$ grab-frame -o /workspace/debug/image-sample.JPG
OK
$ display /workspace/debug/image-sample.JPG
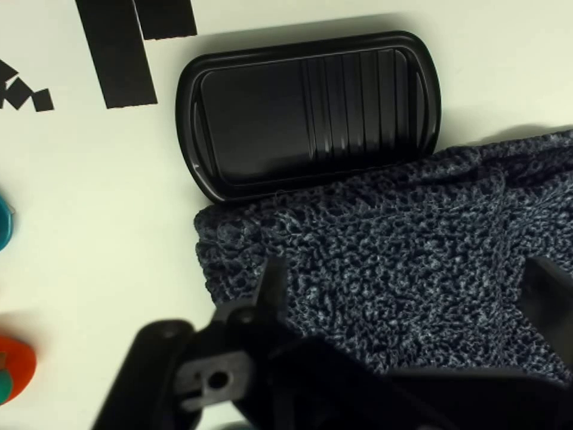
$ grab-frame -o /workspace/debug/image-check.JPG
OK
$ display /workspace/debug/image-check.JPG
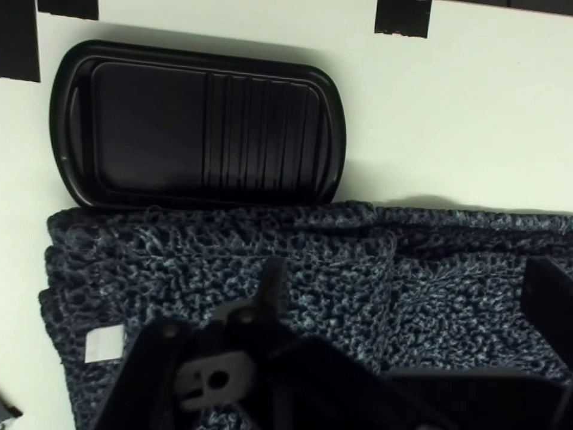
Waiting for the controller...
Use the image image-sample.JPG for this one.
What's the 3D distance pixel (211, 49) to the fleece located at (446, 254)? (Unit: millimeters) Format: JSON {"result_mm": 315}
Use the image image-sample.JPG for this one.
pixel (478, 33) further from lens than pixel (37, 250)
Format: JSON {"result": false}
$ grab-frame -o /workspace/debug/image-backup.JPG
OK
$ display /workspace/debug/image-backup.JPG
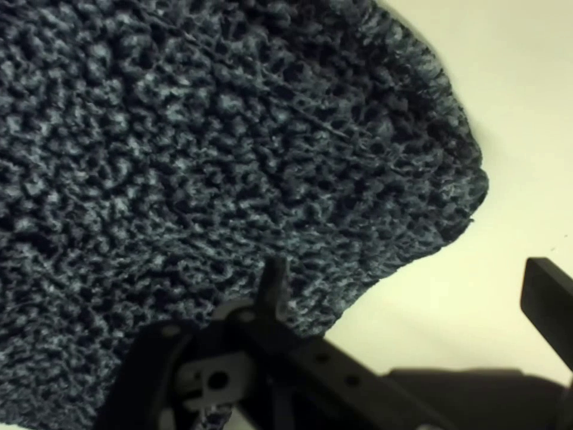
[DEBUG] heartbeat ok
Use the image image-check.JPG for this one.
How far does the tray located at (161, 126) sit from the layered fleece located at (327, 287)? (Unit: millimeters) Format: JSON {"result_mm": 221}
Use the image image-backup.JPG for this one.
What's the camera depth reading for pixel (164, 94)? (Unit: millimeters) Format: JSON {"result_mm": 228}
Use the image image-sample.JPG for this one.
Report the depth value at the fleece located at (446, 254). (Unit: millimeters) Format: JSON {"result_mm": 444}
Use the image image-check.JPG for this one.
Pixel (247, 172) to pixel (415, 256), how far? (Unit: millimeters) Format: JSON {"result_mm": 193}
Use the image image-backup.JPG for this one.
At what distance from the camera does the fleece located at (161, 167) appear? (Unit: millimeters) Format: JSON {"result_mm": 250}
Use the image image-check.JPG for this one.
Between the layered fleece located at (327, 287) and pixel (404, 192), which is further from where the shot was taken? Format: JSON {"result": "pixel (404, 192)"}
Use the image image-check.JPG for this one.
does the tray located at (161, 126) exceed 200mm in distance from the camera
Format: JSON {"result": true}
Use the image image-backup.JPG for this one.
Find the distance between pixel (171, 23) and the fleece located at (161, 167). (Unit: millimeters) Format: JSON {"result_mm": 75}
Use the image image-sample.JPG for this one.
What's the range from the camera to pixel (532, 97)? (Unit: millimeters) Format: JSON {"result_mm": 460}
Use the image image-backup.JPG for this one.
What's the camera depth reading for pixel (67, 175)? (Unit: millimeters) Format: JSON {"result_mm": 258}
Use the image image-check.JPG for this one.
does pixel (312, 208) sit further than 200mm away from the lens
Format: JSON {"result": true}
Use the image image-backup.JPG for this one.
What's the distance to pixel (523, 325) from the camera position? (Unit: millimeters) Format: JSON {"result_mm": 329}
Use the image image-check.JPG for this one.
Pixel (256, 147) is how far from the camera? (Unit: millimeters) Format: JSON {"result_mm": 433}
